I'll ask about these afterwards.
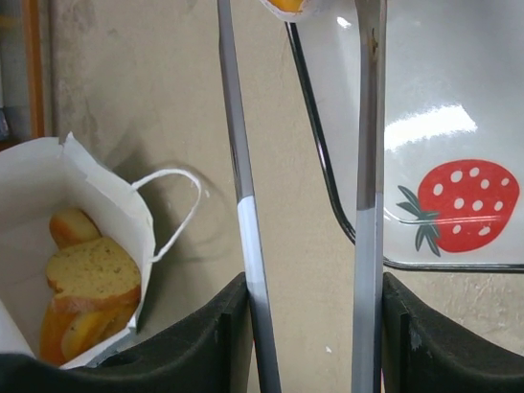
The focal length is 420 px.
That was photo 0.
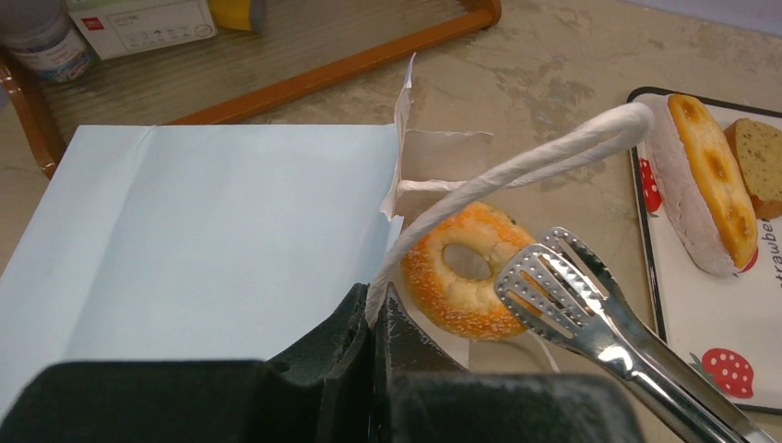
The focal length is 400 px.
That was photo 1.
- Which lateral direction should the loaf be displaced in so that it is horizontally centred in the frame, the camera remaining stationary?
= left
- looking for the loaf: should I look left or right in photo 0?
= left
